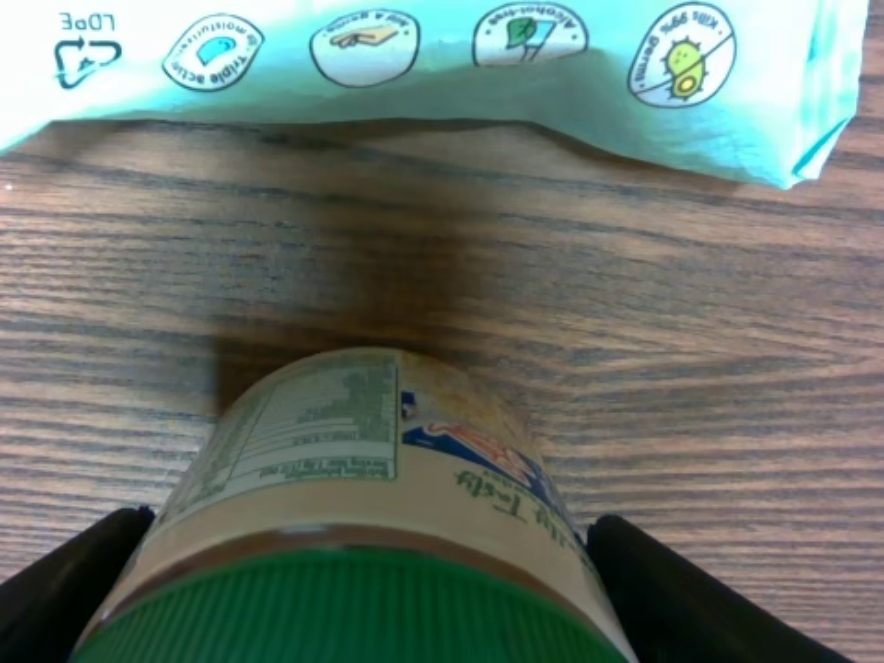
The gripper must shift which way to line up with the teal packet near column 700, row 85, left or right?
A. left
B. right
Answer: B
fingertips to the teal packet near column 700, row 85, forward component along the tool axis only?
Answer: 9 mm
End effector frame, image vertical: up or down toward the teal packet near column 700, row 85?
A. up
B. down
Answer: A
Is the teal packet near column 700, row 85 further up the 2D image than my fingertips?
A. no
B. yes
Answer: B
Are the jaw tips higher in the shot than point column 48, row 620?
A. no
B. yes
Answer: B
